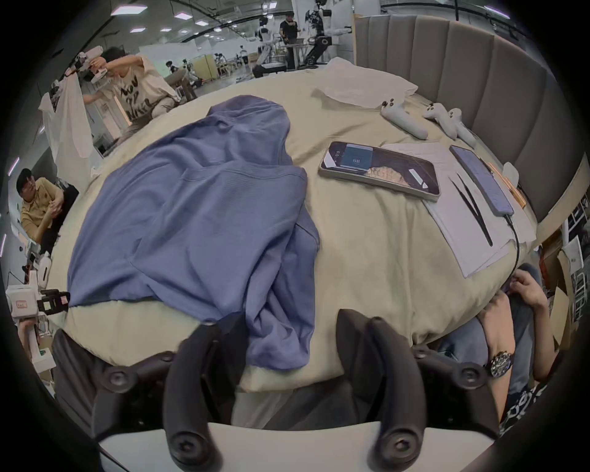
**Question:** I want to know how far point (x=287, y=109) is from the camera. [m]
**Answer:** It's about 0.32m away.

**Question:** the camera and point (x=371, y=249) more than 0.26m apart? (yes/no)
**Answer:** No.

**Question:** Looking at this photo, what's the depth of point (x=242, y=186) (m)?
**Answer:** Its depth is about 0.17m.

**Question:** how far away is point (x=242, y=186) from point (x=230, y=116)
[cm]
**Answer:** About 27cm.

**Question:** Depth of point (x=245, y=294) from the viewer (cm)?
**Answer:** About 12cm.

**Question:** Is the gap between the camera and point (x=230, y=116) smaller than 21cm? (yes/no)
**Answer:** No.

